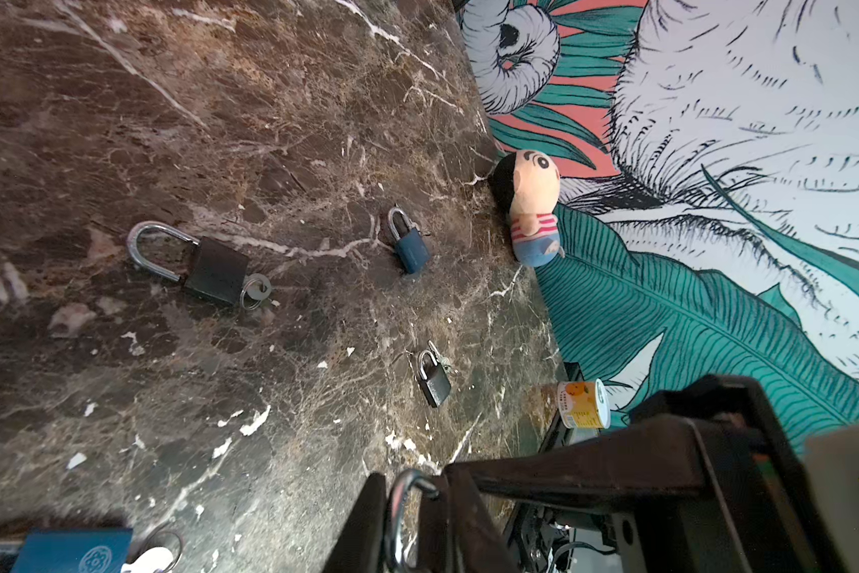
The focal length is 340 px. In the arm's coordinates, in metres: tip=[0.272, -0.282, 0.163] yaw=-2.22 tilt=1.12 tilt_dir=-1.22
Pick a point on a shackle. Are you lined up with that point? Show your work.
Shackle: at (394, 526)
Spot straight below the gripper: (203, 470)
Gap right in the picture ≈ -0.011 m, after correcting for the viewing angle (in raw pixels, the point is right of the landing spot)
Gap up in the picture ≈ -0.006 m
Picture right, in the arm's axes = (cos(yaw), sin(yaw)) = (cos(-2.22), sin(-2.22)) = (-0.605, -0.797)
Picture up, in the arm's axes = (-sin(yaw), cos(yaw)) = (0.797, -0.605)
Move = gap right × picture right + gap up × picture up = -0.011 × (-0.605, -0.797) + (-0.006) × (0.797, -0.605) = (0.002, 0.012) m
Goal = tip + move = (0.272, -0.282) + (0.002, 0.012) = (0.274, -0.270) m
Length of the move = √(0.002² + 0.012²) = 0.012 m
Lined up (within 0.02 m)? 0.012 < 0.02, so yes
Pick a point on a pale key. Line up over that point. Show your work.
Pale key: at (146, 571)
Spot straight below the gripper: (203, 470)
Gap right in the picture ≈ -0.018 m
Gap up in the picture ≈ -0.038 m
Picture right, in the arm's axes = (cos(yaw), sin(yaw)) = (cos(-2.22), sin(-2.22)) = (-0.605, -0.797)
Picture up, in the arm's axes = (-sin(yaw), cos(yaw)) = (0.797, -0.605)
Move = gap right × picture right + gap up × picture up = -0.018 × (-0.605, -0.797) + (-0.038) × (0.797, -0.605) = (-0.019, 0.037) m
Goal = tip + move = (0.272, -0.282) + (-0.019, 0.037) = (0.253, -0.245) m
Length of the move = √((-0.019)² + 0.037²) = 0.042 m
Already lined up (within 0.02 m)? 0.042 ≥ 0.02, so no
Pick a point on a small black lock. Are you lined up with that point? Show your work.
Small black lock: at (432, 381)
Spot straight below the gripper: (203, 470)
Gap right in the picture ≈ 0.185 m
Gap up in the picture ≈ 0.064 m
Picture right, in the arm's axes = (cos(yaw), sin(yaw)) = (cos(-2.22), sin(-2.22)) = (-0.605, -0.797)
Picture up, in the arm's axes = (-sin(yaw), cos(yaw)) = (0.797, -0.605)
Move = gap right × picture right + gap up × picture up = 0.185 × (-0.605, -0.797) + 0.064 × (0.797, -0.605) = (-0.061, -0.186) m
Goal = tip + move = (0.272, -0.282) + (-0.061, -0.186) = (0.211, -0.468) m
Length of the move = √((-0.061)² + (-0.186)²) = 0.196 m
Lined up (within 0.02 m)? 0.196 ≥ 0.02, so no
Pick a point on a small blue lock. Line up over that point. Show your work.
Small blue lock: at (409, 247)
Spot straight below the gripper: (203, 470)
Gap right in the picture ≈ 0.143 m
Gap up in the picture ≈ 0.182 m
Picture right, in the arm's axes = (cos(yaw), sin(yaw)) = (cos(-2.22), sin(-2.22)) = (-0.605, -0.797)
Picture up, in the arm's axes = (-sin(yaw), cos(yaw)) = (0.797, -0.605)
Move = gap right × picture right + gap up × picture up = 0.143 × (-0.605, -0.797) + 0.182 × (0.797, -0.605) = (0.059, -0.224) m
Goal = tip + move = (0.272, -0.282) + (0.059, -0.224) = (0.331, -0.506) m
Length of the move = √(0.059² + (-0.224)²) = 0.232 m
Already lined up (within 0.02 m)? 0.232 ≥ 0.02, so no
